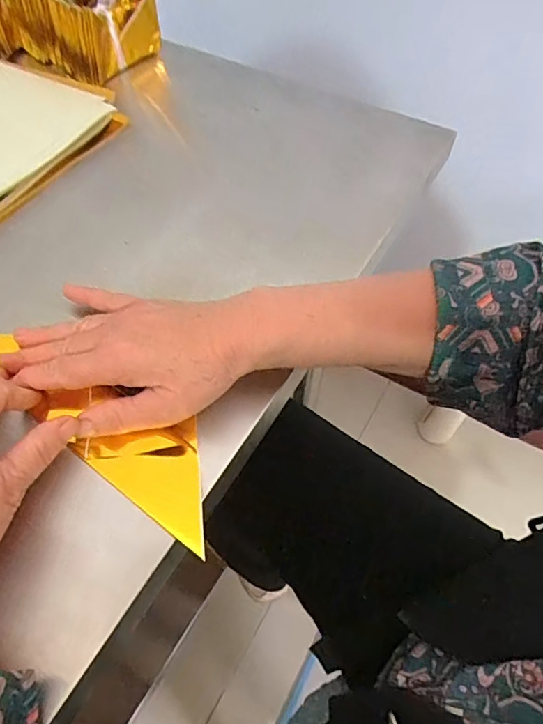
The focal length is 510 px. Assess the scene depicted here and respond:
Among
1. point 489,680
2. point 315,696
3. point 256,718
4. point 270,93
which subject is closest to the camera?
point 489,680

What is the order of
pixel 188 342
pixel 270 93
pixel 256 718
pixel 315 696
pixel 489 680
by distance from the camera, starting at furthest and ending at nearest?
pixel 256 718 → pixel 270 93 → pixel 315 696 → pixel 188 342 → pixel 489 680

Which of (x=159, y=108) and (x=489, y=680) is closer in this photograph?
(x=489, y=680)

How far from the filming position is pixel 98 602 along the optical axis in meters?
0.267

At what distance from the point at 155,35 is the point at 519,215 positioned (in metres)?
0.614

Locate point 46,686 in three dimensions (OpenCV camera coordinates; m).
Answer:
(-0.118, 0.170, 0.252)

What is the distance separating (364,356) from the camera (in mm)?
326

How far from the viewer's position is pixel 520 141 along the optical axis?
0.737 metres

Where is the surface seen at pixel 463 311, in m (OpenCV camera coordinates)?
(0.117, -0.030, 0.313)

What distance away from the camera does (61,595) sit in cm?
27.0

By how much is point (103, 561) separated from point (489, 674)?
8.08 inches

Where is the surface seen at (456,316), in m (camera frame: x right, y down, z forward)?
(0.113, -0.027, 0.314)

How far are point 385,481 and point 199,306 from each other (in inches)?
10.58

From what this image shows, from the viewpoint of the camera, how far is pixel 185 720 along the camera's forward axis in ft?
2.695

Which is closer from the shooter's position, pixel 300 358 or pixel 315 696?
pixel 300 358

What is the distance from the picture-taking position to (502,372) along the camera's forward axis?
32.4 centimetres

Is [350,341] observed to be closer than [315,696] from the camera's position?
Yes

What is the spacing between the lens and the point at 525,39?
0.564 m

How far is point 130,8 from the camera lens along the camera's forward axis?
544 mm

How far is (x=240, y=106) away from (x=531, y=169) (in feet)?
1.591

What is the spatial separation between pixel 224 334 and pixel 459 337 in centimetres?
14.5

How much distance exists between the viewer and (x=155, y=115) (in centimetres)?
54.4

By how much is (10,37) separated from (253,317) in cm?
49.9
